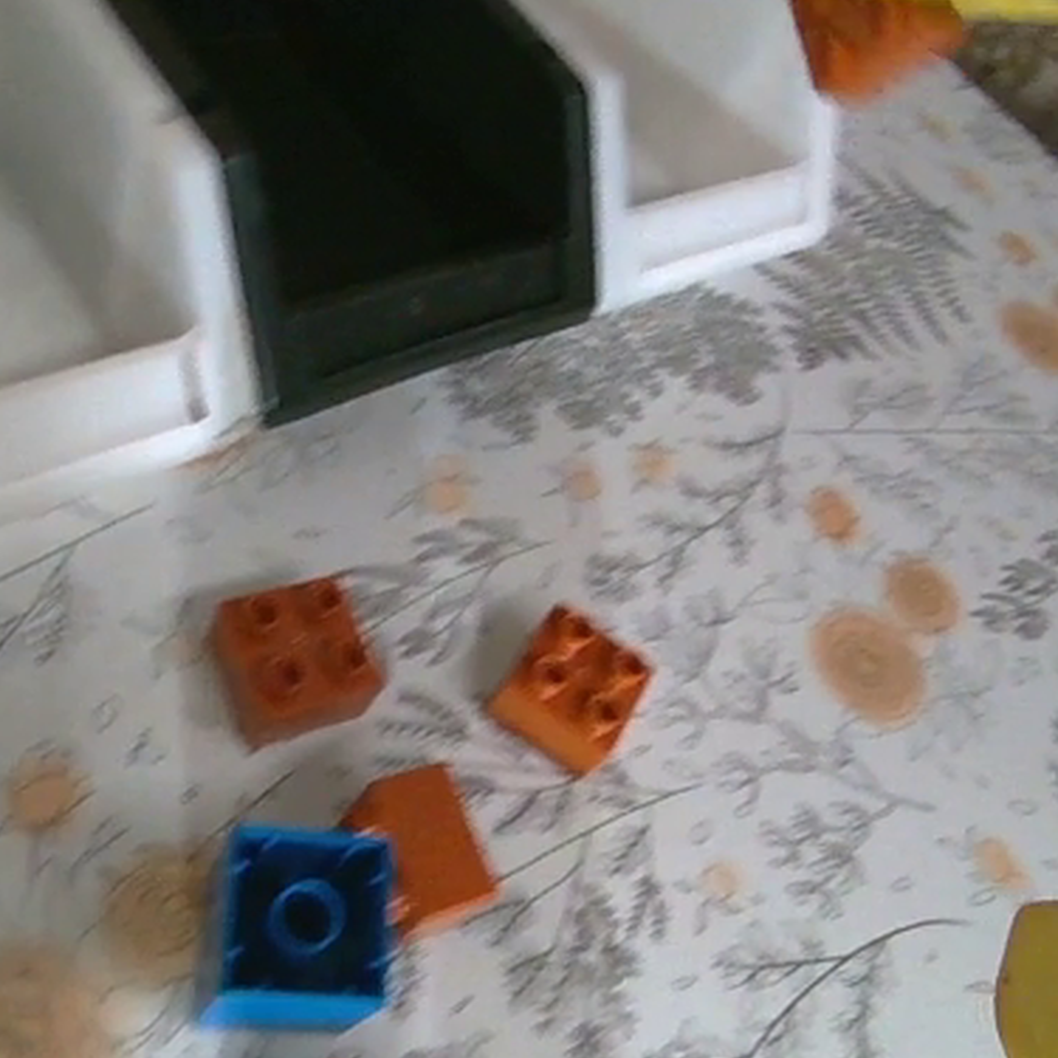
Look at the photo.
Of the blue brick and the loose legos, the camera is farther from the loose legos.
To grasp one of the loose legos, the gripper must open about 0.032 m.
